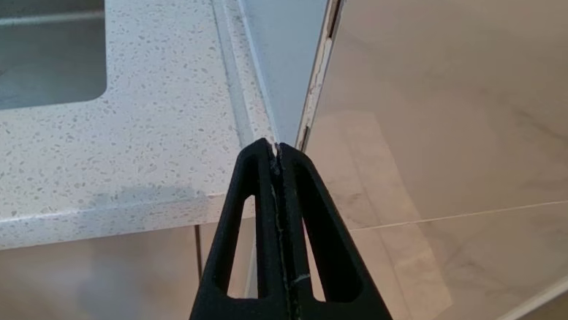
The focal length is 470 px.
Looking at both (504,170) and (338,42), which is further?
(504,170)

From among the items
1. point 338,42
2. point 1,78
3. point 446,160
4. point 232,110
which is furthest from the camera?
point 1,78

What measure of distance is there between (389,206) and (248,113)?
0.376 ft

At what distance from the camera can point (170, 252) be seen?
1.214ft

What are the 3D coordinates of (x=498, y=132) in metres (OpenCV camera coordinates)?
(0.116, -0.015, 0.275)

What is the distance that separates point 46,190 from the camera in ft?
1.016

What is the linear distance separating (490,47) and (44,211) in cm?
27.5

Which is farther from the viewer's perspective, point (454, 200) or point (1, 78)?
point (1, 78)

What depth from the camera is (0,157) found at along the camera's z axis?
12.60 inches

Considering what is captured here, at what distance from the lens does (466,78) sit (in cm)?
23.5

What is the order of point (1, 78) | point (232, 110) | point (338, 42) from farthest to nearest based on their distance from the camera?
1. point (1, 78)
2. point (232, 110)
3. point (338, 42)

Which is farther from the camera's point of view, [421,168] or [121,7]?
[121,7]

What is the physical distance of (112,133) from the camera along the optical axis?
34.4 cm

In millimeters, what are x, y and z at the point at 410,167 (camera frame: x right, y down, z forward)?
(74, 5, 292)

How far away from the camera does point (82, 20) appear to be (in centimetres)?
69.9

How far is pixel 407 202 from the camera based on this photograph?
1.068 ft

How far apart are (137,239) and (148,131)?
82mm

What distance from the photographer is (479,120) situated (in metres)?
0.263

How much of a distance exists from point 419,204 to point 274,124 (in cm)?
11.2

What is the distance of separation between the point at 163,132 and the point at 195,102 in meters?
0.038

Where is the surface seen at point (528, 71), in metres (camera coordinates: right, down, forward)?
(0.113, -0.041, 0.237)

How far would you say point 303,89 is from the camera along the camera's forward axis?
0.240 metres

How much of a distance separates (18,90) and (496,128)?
1.935 feet
